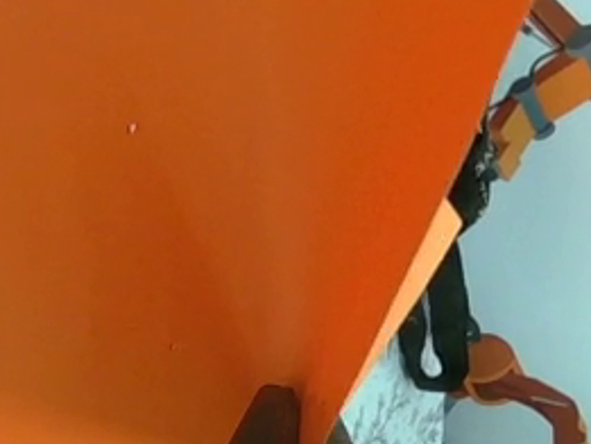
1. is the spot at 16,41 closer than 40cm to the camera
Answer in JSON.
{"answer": true}
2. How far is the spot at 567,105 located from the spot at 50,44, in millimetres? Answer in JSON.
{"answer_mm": 534}
